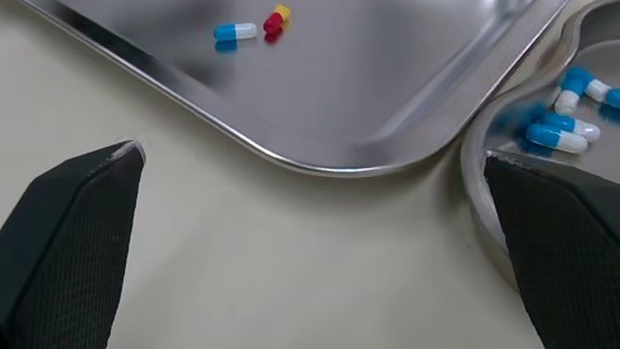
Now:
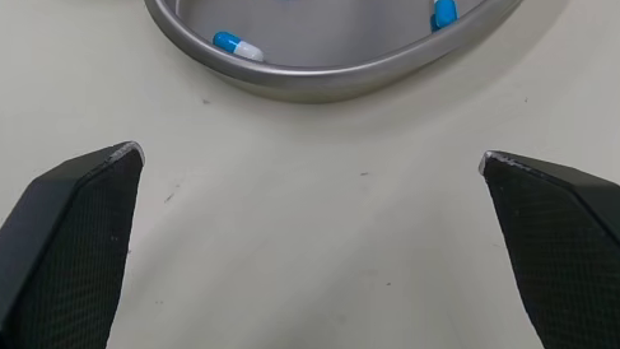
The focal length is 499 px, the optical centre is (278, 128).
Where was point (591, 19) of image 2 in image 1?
out of view
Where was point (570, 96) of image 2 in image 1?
out of view
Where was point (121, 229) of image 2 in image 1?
on the gripper
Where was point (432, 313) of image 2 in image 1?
out of view
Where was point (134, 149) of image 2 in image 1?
on the gripper
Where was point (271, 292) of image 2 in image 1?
out of view
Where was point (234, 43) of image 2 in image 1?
hidden
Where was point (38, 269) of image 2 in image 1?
on the gripper
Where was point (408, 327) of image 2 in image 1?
out of view
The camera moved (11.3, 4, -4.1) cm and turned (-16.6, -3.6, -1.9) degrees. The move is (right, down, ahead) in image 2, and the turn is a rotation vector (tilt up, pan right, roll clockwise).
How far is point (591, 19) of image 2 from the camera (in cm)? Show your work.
Match in image 1: out of view, so can't triangulate
Estimated depth ~ 17.9 cm
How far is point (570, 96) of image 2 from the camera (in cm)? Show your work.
Match in image 1: out of view, so can't triangulate
Estimated depth ~ 16.4 cm
